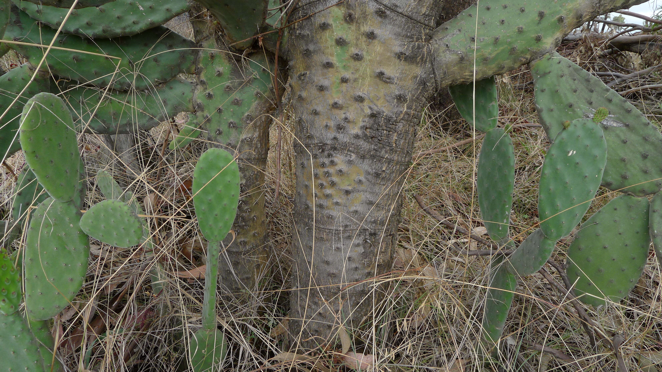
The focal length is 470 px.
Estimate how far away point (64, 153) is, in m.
0.977
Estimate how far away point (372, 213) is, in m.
1.118
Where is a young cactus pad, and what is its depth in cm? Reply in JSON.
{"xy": [570, 177], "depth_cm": 93.7}
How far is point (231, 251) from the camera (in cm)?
128.6
